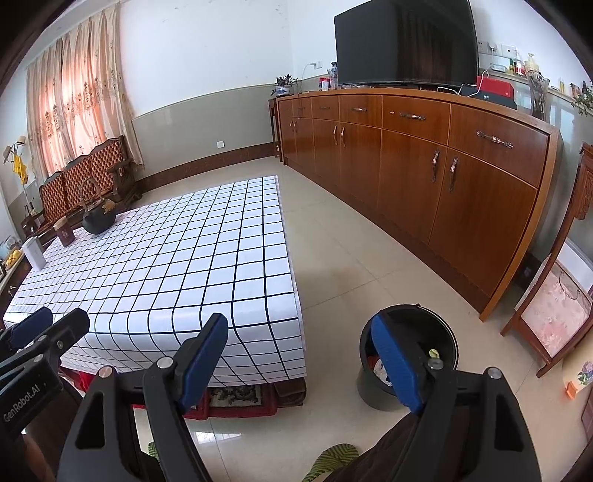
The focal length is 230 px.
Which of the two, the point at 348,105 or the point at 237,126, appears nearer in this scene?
the point at 348,105

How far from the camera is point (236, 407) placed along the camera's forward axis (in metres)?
0.473

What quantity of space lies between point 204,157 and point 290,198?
5.153ft

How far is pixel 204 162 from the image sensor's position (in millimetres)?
2483

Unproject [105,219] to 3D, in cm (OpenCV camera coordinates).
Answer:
(-63.9, -11.8, 53.9)

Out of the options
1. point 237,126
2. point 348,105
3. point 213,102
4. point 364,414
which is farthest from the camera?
point 237,126

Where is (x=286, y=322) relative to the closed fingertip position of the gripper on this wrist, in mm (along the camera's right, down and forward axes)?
(-17, 49, 153)

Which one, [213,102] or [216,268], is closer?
[216,268]

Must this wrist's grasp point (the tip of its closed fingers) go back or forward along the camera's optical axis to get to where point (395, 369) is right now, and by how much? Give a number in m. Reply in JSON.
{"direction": "back", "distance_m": 0.045}

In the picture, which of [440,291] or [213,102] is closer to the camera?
[440,291]

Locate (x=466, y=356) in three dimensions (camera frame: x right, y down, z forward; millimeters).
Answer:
(589, 356, 583)

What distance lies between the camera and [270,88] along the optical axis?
7.250 ft

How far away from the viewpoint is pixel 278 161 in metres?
2.545

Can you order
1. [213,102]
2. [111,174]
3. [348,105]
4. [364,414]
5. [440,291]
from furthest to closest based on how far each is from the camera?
[213,102], [111,174], [348,105], [440,291], [364,414]

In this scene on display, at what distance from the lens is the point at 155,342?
0.894 ft

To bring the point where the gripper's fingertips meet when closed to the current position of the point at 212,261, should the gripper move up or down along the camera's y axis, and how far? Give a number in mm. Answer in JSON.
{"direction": "up", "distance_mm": 27}

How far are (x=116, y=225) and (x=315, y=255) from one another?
34.45 inches

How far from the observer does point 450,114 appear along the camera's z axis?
0.556 m

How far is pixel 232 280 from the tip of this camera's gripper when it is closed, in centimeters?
22.0

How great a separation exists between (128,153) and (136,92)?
774mm

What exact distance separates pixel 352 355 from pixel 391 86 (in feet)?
4.707

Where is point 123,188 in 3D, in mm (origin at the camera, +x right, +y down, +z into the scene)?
(-1846, -706, 1795)

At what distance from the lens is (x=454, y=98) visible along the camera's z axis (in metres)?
0.501

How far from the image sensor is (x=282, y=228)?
16.84 inches

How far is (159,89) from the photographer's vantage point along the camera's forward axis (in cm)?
172.2

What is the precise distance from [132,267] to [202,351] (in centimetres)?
42.5

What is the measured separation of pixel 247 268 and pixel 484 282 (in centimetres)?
84.9
